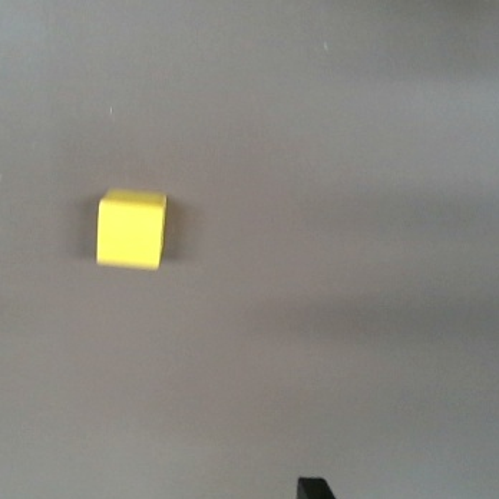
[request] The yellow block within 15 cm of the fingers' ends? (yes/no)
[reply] No
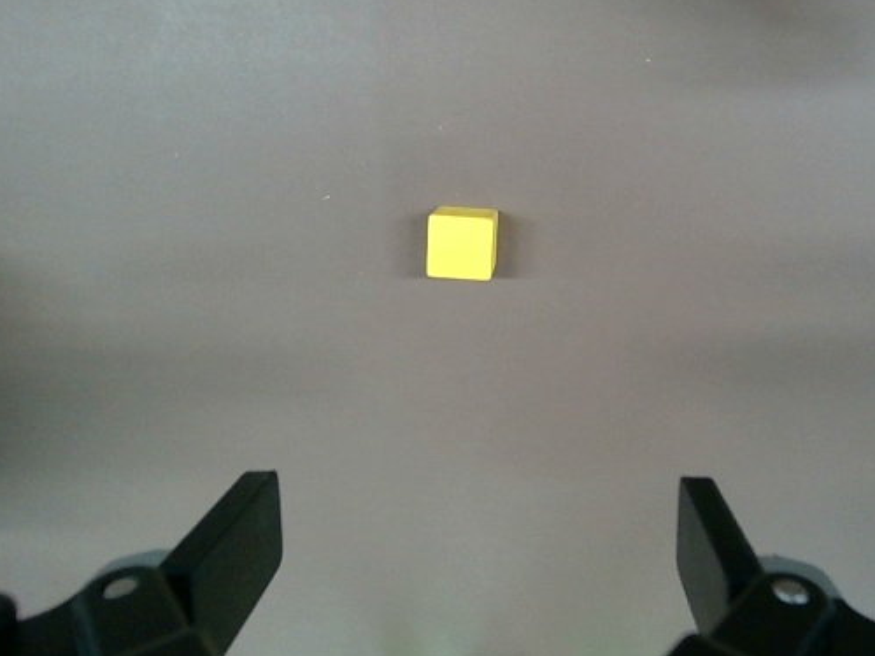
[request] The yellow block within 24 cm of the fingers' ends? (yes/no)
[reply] No
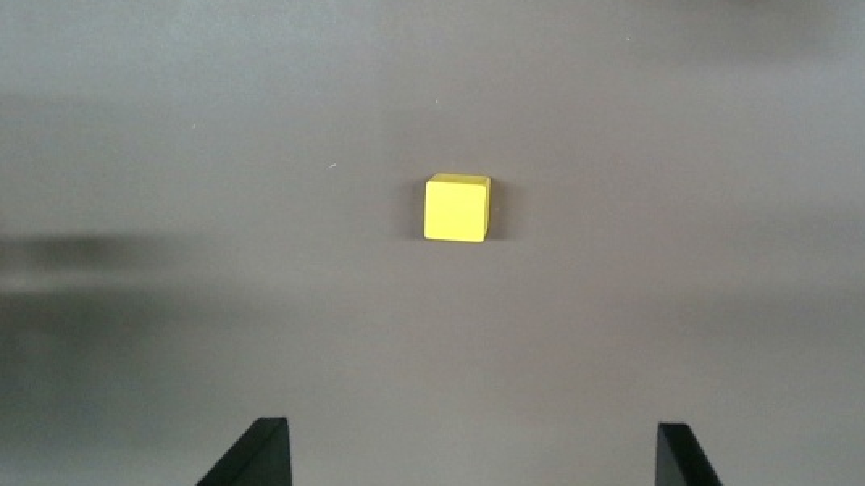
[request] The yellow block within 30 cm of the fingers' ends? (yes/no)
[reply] No
